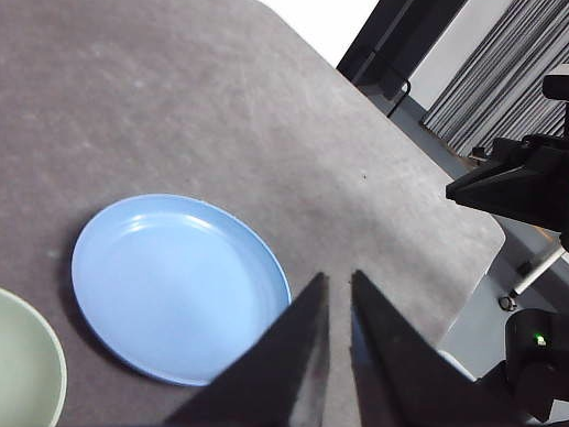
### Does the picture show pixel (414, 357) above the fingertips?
No.

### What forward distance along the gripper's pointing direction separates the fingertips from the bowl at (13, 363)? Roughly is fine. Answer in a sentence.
For the fingertips to be even with the bowl at (13, 363), the arm must advance 0.15 m.

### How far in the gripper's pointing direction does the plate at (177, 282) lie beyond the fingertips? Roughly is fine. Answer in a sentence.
In the gripper's forward direction, the gap from the tips to the plate at (177, 282) measures 0.29 m.

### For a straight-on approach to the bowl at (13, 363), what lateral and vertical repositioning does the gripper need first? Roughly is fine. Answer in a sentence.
Lining the jaws up with the bowl at (13, 363) requires a translation of 0.21 m left and 0.16 m down.

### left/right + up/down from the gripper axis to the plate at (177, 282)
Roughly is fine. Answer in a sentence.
In the end effector's frame, pointing the fingers straight at the plate at (177, 282) calls for a shift of 0.15 m left and 0.19 m down.

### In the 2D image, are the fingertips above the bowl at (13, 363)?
Yes.

